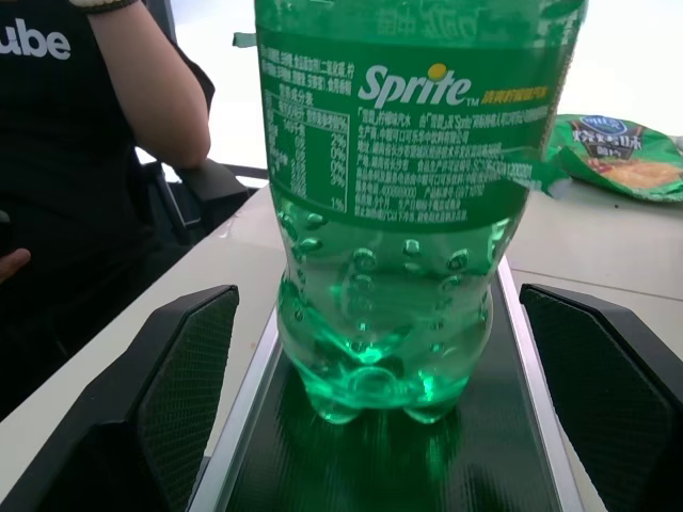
[INFO] the surface at [359, 228] distance from viewpoint: 8.1 cm
[INFO] camera range to the surface at [605, 306]: 7.7 cm
[INFO] real distance the surface at [574, 438] to the surface at [123, 52]: 54.7 cm
[INFO] true distance the surface at [328, 437] to the surface at [400, 86]: 9.8 cm
[INFO] line length the surface at [605, 306] to the surface at [359, 228]: 4.8 cm
[INFO] the surface at [328, 437] z distance from camera: 12.2 cm
[INFO] the surface at [574, 438] depth from viewpoint: 7.9 cm
